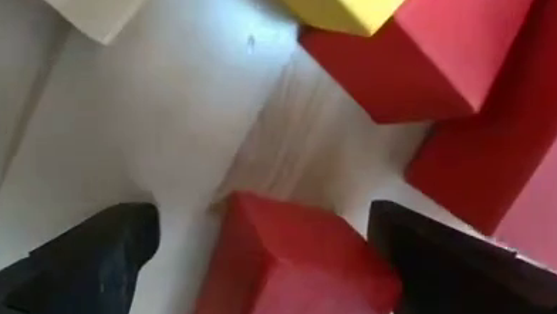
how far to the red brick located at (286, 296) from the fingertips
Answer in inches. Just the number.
1.1
